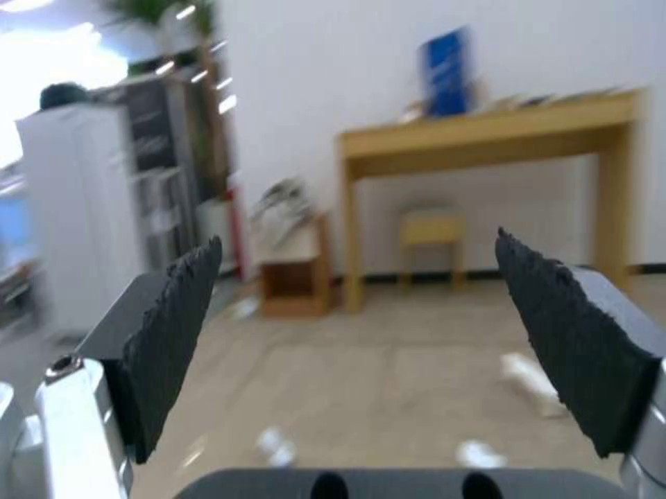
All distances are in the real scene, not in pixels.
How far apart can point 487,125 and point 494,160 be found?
0.368 m

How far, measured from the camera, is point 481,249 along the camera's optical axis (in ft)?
7.263

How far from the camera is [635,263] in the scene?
1.970 meters

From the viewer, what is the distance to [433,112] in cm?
179.1

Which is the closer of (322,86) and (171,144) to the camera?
(322,86)

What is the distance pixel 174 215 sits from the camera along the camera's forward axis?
261.3 cm

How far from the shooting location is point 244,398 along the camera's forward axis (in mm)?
1409

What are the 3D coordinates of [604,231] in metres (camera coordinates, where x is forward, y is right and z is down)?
(1.788, 1.433, -0.080)

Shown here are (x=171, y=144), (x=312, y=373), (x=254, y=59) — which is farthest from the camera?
(x=171, y=144)

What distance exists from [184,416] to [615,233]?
211.6 cm

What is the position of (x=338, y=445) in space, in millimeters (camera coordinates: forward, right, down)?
(1128, 14, 487)

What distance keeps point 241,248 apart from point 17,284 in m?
1.701

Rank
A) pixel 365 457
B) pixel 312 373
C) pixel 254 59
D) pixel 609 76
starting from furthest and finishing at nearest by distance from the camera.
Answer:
pixel 254 59
pixel 609 76
pixel 312 373
pixel 365 457

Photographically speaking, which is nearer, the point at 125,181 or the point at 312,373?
the point at 312,373

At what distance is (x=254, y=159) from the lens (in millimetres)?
2445

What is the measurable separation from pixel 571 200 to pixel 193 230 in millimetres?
2733

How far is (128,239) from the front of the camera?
211.1cm

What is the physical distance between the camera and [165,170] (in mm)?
2672

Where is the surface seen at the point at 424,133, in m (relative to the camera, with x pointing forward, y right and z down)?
(1.810, 0.480, -0.473)

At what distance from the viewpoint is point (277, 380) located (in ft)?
4.926

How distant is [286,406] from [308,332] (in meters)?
0.556

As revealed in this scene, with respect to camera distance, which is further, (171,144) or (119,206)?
(171,144)

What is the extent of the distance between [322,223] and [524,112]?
1150 mm
